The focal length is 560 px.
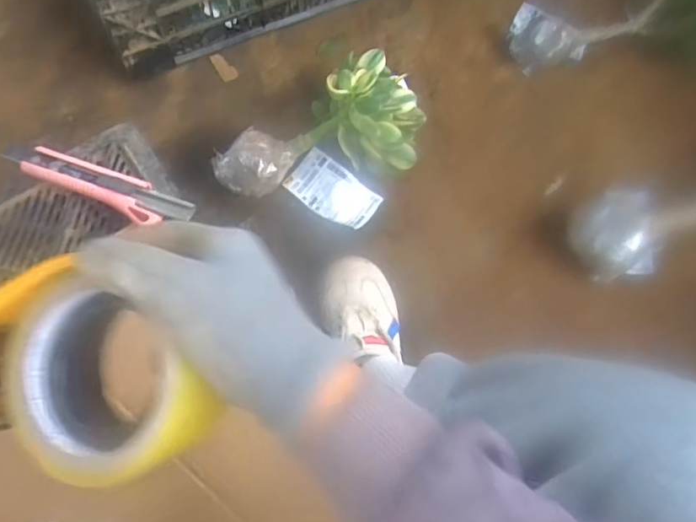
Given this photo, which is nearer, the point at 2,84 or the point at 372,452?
the point at 372,452

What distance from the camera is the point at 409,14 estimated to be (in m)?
0.92

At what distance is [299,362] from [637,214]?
647mm

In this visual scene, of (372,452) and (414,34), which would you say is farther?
(414,34)

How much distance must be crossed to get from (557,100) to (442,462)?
79.9cm

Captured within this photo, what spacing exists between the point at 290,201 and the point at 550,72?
1.538ft

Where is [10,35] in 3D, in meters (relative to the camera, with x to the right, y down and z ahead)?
(-0.515, -0.347, 0.881)

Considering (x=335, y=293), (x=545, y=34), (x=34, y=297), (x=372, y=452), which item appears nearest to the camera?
(x=372, y=452)

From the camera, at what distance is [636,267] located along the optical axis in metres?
0.76

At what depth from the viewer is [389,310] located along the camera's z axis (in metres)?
0.72

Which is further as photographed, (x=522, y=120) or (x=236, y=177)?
(x=522, y=120)

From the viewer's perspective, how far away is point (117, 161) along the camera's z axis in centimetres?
56.9

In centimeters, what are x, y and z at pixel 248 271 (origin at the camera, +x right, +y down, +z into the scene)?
(-4.7, 0.4, 27.6)

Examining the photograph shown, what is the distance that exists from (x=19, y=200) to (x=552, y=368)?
500mm

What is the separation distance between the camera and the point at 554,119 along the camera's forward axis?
0.89 m

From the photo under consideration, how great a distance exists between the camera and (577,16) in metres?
0.93

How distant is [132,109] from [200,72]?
113mm

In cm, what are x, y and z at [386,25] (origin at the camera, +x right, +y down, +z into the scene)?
(6.5, -39.9, 91.4)

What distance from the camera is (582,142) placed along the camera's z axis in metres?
0.90

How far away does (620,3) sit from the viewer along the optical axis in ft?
3.11

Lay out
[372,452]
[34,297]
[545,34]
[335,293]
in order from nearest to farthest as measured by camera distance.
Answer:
[372,452] < [34,297] < [335,293] < [545,34]

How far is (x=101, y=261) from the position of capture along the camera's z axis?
0.843ft

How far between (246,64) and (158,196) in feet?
1.36
